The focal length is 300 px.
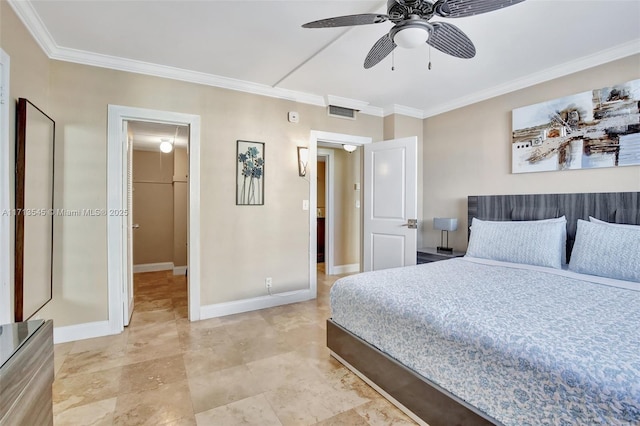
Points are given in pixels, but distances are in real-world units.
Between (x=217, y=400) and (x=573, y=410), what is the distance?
1.77 m

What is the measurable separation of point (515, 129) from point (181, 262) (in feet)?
17.0

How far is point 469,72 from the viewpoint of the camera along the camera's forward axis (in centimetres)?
306

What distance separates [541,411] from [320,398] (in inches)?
46.4

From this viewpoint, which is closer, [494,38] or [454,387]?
[454,387]

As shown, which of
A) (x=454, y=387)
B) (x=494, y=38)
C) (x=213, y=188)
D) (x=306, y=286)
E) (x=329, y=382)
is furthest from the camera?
(x=306, y=286)

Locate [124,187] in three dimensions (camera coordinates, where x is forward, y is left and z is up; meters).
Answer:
(2.89, 1.86, 0.24)

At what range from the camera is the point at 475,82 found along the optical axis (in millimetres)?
3314

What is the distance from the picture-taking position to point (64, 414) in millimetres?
1717

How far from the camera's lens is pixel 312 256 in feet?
12.6

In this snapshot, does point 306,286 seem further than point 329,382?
Yes

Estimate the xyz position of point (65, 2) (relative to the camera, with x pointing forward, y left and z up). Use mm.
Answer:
(2033, 1701, 1407)

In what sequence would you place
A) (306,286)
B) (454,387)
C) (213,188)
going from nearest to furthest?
(454,387) → (213,188) → (306,286)

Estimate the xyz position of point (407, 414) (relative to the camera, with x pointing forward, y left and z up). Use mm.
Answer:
(1708, -491, -1131)

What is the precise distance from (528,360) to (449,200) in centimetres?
308

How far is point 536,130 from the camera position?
311 centimetres

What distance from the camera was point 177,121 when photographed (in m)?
3.05

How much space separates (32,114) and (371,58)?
243 centimetres

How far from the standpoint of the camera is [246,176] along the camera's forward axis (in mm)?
3387

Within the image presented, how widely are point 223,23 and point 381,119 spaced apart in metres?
2.63

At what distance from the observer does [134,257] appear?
544cm

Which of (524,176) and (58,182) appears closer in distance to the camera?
(58,182)

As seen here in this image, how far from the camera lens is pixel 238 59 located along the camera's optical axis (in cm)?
282
